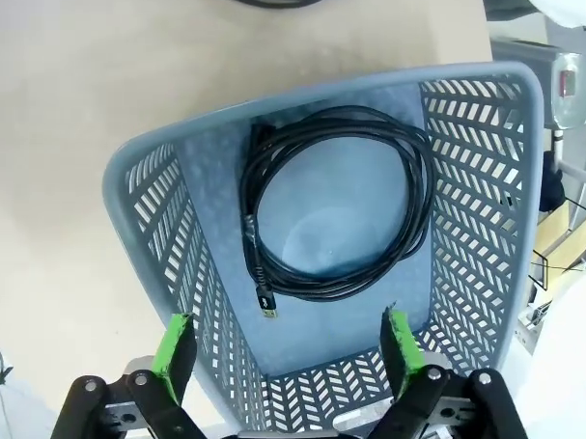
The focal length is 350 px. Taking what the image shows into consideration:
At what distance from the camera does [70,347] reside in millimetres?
301

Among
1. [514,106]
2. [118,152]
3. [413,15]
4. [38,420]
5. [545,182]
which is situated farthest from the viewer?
[545,182]

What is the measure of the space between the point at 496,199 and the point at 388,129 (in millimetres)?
97

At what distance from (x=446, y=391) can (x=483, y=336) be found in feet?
0.71

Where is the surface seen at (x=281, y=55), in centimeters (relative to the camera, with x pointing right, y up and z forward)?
(-0.8, 11.9, 23.4)

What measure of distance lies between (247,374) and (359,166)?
204mm

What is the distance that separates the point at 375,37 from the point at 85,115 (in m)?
0.23

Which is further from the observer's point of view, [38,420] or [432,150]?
[38,420]

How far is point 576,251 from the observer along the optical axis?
1378 mm

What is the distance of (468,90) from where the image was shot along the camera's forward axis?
0.20 meters

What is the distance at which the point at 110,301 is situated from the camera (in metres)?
0.29

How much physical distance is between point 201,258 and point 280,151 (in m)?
0.10

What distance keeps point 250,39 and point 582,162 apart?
205.6 cm

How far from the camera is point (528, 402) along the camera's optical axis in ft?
2.04

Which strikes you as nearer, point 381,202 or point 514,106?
point 514,106

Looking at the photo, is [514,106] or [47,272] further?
[47,272]

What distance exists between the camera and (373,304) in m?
0.34

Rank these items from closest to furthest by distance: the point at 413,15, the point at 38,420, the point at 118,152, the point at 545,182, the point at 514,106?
1. the point at 118,152
2. the point at 514,106
3. the point at 413,15
4. the point at 38,420
5. the point at 545,182

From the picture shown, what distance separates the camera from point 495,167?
20.1 centimetres

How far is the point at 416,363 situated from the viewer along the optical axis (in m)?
0.10

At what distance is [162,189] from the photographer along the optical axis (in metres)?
0.19

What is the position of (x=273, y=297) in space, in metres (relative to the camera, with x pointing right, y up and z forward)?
(-0.017, -0.070, 0.307)

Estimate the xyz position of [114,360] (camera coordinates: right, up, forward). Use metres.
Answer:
(-0.190, -0.150, 0.317)
